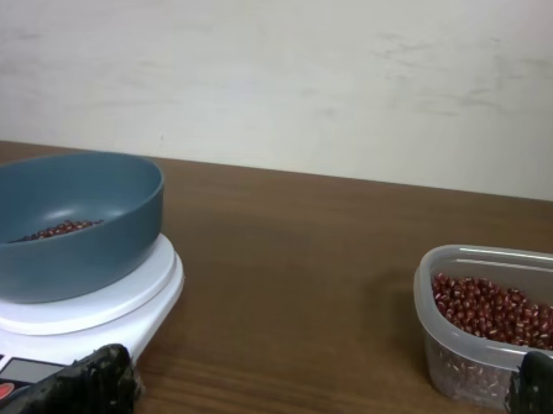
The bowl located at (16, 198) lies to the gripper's left.
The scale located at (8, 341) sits thirty centimetres from the gripper's fingertips.
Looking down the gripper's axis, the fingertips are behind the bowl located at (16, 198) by twenty-six centimetres.
